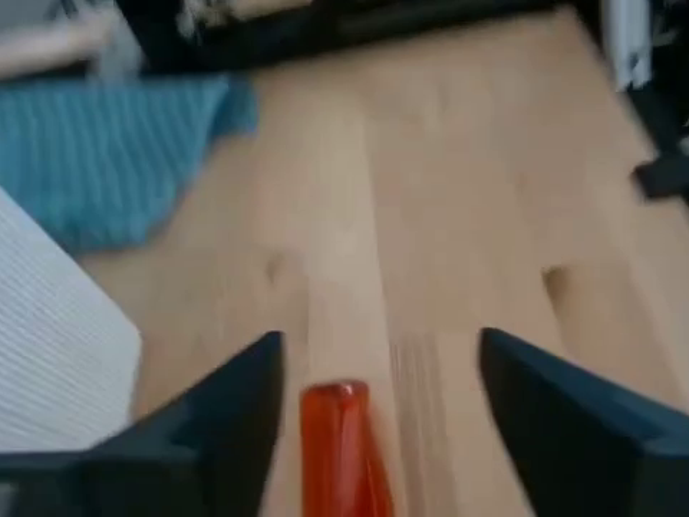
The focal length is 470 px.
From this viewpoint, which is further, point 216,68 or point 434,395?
point 216,68

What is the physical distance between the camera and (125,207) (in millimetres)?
358

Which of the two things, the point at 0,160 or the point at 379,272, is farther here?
the point at 0,160

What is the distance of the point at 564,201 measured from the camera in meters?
0.29

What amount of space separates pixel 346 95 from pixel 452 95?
0.09 m

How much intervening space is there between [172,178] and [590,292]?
1.012 feet

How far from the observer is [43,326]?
211 mm

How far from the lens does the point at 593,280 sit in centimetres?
26.0

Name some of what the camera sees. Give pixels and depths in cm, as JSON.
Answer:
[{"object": "red bottle", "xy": [339, 445], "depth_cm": 21.9}]

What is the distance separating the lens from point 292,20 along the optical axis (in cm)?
41.7

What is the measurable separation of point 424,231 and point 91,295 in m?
0.20

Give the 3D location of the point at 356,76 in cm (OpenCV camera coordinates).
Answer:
(1.0, -15.5, 39.7)

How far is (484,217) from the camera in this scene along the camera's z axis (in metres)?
0.30

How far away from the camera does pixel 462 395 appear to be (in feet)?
0.80

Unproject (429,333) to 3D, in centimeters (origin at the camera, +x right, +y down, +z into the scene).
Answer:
(4.8, 4.3, 26.4)

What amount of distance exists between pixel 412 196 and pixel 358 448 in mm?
170

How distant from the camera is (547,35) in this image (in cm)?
37.3

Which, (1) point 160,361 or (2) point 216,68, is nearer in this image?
(1) point 160,361
